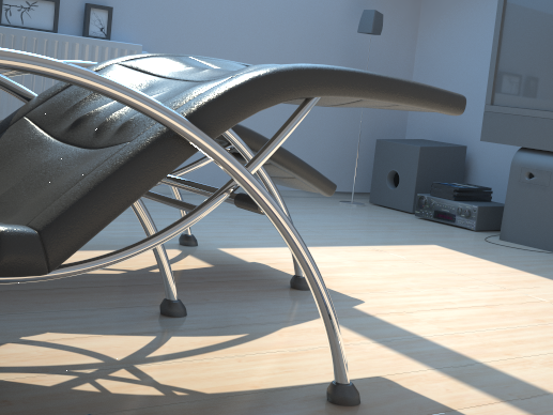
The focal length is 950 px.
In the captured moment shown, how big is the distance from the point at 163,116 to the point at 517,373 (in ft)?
4.05

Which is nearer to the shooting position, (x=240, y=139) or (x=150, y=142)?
(x=150, y=142)

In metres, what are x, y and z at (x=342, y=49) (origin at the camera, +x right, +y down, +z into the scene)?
(0.42, -0.99, 5.90)

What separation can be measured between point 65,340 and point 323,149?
12.4ft

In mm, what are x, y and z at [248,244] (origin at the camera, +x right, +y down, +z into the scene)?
(-113, 153, 3960)

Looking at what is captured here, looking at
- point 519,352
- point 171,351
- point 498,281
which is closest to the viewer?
point 171,351

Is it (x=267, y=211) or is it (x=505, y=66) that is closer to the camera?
(x=267, y=211)

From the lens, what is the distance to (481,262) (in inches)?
161

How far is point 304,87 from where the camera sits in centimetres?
190

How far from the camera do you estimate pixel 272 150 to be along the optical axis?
1.91m

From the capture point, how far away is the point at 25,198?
1886 millimetres

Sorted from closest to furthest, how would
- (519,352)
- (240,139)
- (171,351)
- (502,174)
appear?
1. (171,351)
2. (519,352)
3. (240,139)
4. (502,174)

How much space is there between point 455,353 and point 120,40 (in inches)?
122

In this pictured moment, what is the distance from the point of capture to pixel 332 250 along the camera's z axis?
4012mm

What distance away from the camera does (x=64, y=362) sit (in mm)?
2157

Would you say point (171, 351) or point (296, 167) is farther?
point (296, 167)

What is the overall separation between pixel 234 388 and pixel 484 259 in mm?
2353

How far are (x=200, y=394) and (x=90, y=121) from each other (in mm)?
625

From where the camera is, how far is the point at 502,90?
4.94 m

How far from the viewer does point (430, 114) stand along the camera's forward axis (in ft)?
20.1

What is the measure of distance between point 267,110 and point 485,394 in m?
3.64

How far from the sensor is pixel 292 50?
5692 millimetres

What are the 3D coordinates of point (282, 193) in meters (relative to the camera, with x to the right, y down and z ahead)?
(0.04, -0.09, 5.82)
